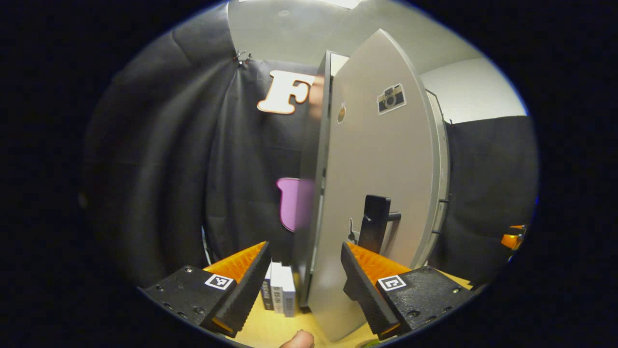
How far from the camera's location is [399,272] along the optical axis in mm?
72

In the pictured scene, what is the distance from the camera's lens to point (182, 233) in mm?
360

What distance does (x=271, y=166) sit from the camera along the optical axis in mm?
627

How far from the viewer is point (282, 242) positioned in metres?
0.626

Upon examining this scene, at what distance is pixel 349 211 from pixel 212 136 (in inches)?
24.30

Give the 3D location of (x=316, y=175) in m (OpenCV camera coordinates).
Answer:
(0.016, -0.002, 0.306)

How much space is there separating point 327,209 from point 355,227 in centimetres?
9.6

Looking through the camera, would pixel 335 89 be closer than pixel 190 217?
Yes

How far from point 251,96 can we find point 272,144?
307mm

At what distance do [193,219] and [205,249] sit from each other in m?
0.199

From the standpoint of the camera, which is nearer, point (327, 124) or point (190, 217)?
point (327, 124)

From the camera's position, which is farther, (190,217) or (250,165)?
(250,165)

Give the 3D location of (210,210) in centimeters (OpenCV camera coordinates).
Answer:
(-41.0, 16.4, 54.1)

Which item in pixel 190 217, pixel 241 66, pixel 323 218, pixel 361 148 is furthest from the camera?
pixel 241 66

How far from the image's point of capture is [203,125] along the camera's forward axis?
462 mm

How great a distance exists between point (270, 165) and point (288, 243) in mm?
398

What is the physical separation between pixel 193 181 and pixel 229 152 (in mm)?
209

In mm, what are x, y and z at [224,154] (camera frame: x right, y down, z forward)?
(-351, -105, 575)

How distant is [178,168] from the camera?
0.366 metres

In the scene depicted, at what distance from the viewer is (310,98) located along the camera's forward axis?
0.563 metres

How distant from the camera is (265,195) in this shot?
622mm

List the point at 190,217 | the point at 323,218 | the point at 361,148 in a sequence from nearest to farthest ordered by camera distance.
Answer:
the point at 361,148
the point at 323,218
the point at 190,217

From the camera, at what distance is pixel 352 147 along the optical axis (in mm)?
227
